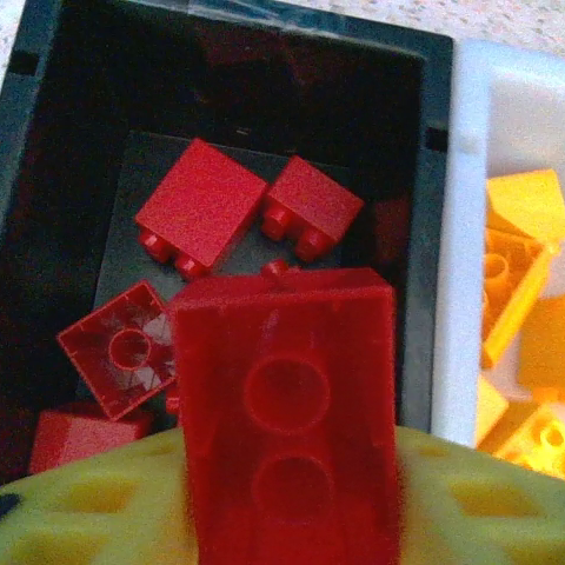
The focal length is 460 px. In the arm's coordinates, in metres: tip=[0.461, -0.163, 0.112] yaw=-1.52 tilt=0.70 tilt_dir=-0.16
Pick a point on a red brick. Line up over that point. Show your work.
Red brick: at (286, 412)
Spot straight below the gripper: (294, 450)
Error right in the picture ~ -0.005 m
Error up in the picture ~ 0.010 m
Picture right, in the arm's axes = (cos(yaw), sin(yaw)) = (cos(-1.52), sin(-1.52)) = (0.051, -0.999)
Picture up, in the arm's axes = (-sin(yaw), cos(yaw)) = (0.999, 0.051)
Move = error right * picture right + error up * picture up = -0.005 * (0.051, -0.999) + 0.010 * (0.999, 0.051) = (0.010, 0.006) m
New position = tip + move = (0.461, -0.163) + (0.010, 0.006) = (0.471, -0.157) m
Distance to move = sqrt(0.010**2 + 0.006**2) = 0.012 m
Already lined up (within 0.02 m)? 0.012 < 0.02, so yes
